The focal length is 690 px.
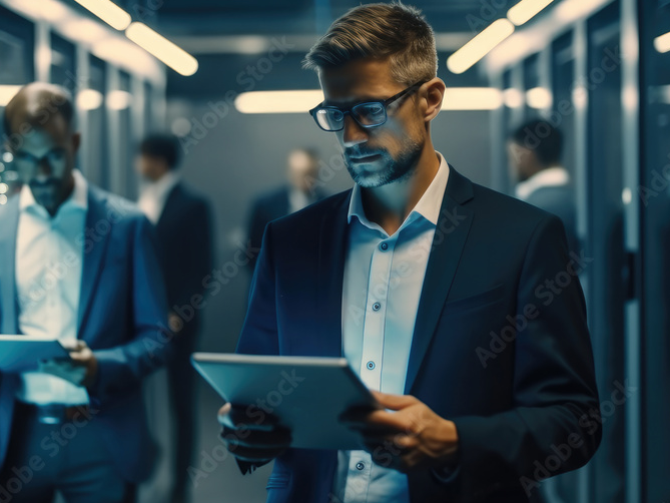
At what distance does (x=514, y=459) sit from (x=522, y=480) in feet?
0.76

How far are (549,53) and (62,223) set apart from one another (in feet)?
7.75

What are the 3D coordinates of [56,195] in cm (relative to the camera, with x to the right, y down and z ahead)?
(-112, -22, 269)

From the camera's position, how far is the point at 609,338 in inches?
128

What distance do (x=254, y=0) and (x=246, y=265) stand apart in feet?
3.94

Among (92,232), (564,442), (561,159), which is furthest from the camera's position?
(561,159)

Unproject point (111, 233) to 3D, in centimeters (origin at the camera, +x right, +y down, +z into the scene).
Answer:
(-88, -7, 266)

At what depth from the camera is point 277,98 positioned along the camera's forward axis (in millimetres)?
3017

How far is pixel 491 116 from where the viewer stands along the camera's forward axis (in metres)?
2.98

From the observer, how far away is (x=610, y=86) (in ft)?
10.6

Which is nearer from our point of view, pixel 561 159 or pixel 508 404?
pixel 508 404

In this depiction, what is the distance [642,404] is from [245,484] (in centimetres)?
189

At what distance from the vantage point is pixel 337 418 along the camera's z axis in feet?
4.45

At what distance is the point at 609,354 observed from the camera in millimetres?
3243

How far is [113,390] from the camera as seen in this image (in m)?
2.65

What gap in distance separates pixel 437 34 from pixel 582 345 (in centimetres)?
187

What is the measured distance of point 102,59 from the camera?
3.05 m

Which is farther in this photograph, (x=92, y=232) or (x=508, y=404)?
(x=92, y=232)

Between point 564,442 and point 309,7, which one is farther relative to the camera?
point 309,7

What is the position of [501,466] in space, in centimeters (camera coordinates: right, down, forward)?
(33, 43, 140)

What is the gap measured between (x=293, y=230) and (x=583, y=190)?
1.99 m

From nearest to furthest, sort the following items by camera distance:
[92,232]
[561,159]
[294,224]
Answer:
[294,224] < [92,232] < [561,159]

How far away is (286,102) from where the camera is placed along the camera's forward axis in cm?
301
